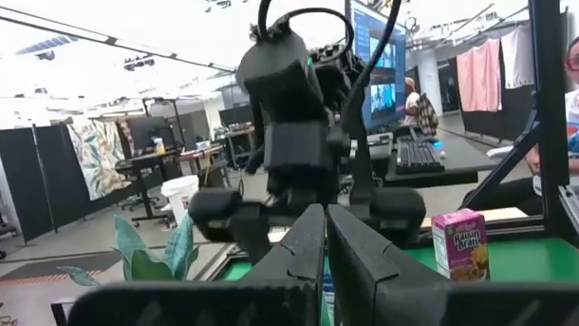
| point (x=536, y=301) distance from lens | 0.03 metres |
| nearer of point (x=546, y=248) and point (x=250, y=67) | Point (x=250, y=67) |
| depth of point (x=187, y=9) | 3.87 metres |
| d(point (x=3, y=137), point (x=546, y=248)) | 5.74 metres |
| camera-to-point (x=3, y=137) distance | 4.24 metres |
| 3D dist point (x=98, y=76) to point (x=49, y=53) | 0.65 metres |
